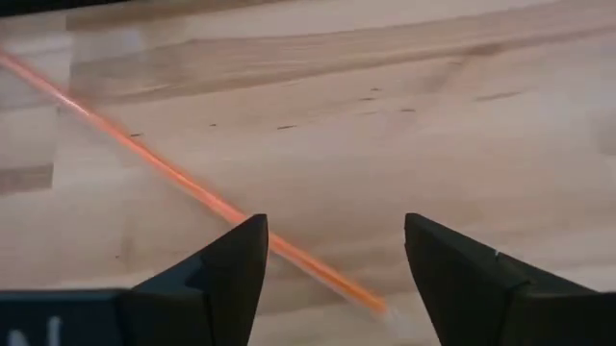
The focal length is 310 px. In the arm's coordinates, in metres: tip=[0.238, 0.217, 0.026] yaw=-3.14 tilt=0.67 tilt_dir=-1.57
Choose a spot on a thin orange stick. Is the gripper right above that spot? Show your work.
Thin orange stick: at (183, 178)
Spot straight below the gripper: (333, 241)
Gap right in the image ≈ -0.073 m
Gap up in the image ≈ 0.030 m
Image right, in the arm's axes = (cos(yaw), sin(yaw)) = (cos(-3.14), sin(-3.14)) = (-1.000, -0.002)
Image up, in the arm's axes = (-sin(yaw), cos(yaw)) = (0.002, -1.000)
Move = gap right × image right + gap up × image up = -0.073 × (-1.000, -0.002) + 0.030 × (0.002, -1.000) = (0.073, -0.030) m
New position = tip + move = (0.238, 0.217) + (0.073, -0.030) = (0.311, 0.187) m
Length of the move = √(0.073² + (-0.030)²) = 0.079 m
Lined up (within 0.02 m)? 0.079 ≥ 0.02, so no
